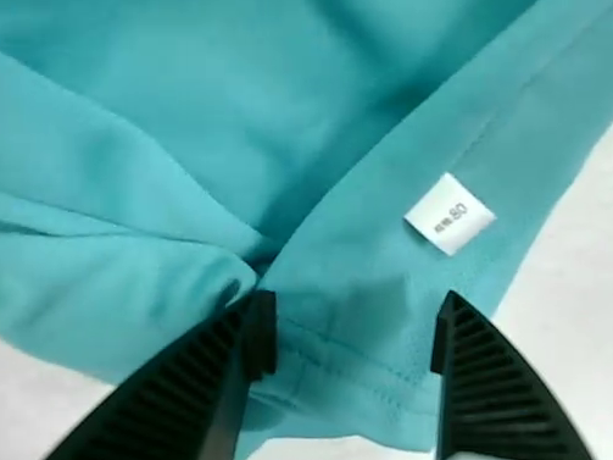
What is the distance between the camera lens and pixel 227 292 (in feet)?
0.474

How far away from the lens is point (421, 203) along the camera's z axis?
13.8cm

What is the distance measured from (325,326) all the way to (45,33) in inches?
3.77

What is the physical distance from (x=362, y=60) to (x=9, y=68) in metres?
0.078

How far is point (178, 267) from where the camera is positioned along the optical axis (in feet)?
0.462

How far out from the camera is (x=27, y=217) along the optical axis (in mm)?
131

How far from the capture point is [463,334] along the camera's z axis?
112mm

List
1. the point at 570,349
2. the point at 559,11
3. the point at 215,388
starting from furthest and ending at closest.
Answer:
the point at 570,349 > the point at 559,11 > the point at 215,388

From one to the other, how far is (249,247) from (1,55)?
0.070 meters

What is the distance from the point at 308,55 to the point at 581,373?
135 mm

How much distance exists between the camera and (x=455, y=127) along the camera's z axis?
0.130 metres

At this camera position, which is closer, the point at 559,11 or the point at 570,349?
the point at 559,11

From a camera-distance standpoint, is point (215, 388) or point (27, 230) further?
point (27, 230)

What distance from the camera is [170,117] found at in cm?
12.9

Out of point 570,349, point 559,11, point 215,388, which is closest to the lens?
point 215,388

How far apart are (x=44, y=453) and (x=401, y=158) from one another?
0.152 meters

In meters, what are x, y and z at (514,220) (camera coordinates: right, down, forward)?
(0.054, -0.003, 0.142)

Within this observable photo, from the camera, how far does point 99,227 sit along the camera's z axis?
13.5 centimetres

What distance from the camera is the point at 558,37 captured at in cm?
12.5

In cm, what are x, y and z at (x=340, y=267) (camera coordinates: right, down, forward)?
(0.9, 1.0, 14.2)

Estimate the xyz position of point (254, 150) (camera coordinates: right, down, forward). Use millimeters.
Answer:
(-13, -19, 134)

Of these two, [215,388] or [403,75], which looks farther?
[403,75]
